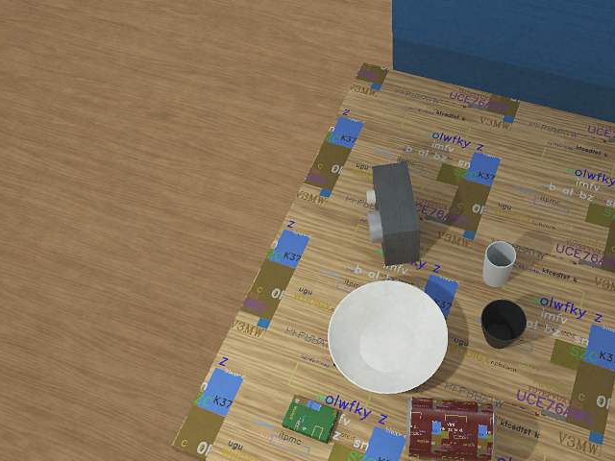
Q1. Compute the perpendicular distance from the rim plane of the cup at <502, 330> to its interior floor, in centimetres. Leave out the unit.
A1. 6

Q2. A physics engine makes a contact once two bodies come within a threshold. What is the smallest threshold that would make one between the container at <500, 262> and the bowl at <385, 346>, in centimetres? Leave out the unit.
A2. 9

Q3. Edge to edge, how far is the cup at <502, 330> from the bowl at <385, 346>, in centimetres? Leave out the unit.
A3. 5

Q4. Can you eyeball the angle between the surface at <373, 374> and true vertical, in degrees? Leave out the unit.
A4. 50

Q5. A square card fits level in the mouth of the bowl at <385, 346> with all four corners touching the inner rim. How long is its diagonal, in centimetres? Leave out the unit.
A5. 16

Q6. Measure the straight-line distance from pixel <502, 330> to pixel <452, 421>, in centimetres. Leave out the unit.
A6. 18

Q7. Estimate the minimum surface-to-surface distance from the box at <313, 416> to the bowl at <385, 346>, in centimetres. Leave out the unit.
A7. 5

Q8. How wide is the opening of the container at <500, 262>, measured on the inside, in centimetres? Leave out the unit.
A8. 4

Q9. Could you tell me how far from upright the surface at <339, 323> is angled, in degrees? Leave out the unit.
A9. 44

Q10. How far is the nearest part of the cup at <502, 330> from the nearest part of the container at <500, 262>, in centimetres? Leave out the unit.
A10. 4

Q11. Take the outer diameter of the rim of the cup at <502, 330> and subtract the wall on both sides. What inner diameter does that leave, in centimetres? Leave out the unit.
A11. 6

